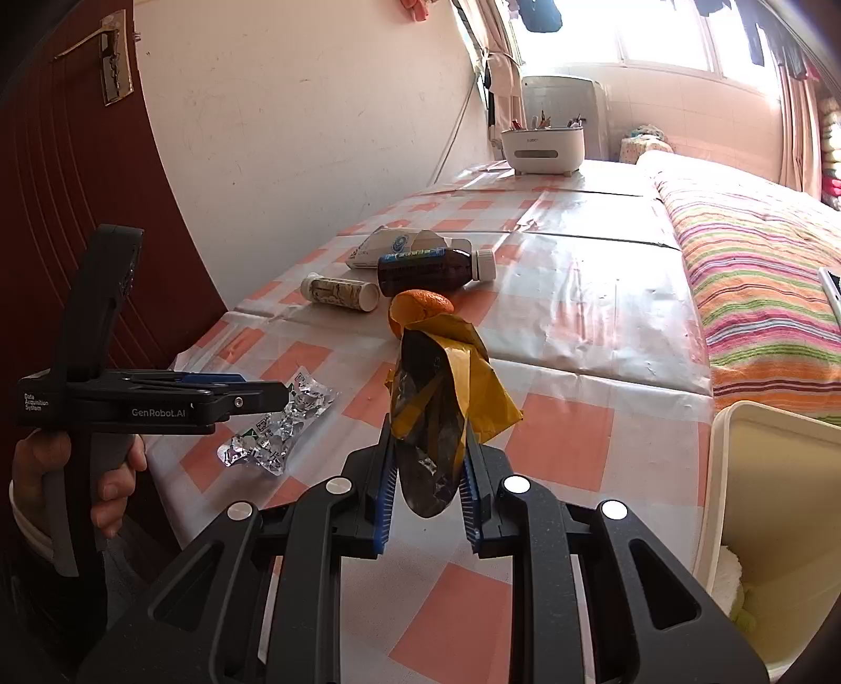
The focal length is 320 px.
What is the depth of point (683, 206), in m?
0.427
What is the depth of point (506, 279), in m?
0.307
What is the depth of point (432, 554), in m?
0.129
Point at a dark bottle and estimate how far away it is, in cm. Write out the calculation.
Position in the image: (445, 269)
Opposite edges: (377, 277), (494, 264)
Apparent size = sqrt((494 - 377)^2 + (277 - 264)^2) = 118 px
Real size ≈ 11.1 cm
Depth = focal length * real size / apparent size = 320 * 11.1 / 118 = 30.1 cm
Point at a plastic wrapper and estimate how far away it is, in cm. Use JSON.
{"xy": [267, 442], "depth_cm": 18.9}
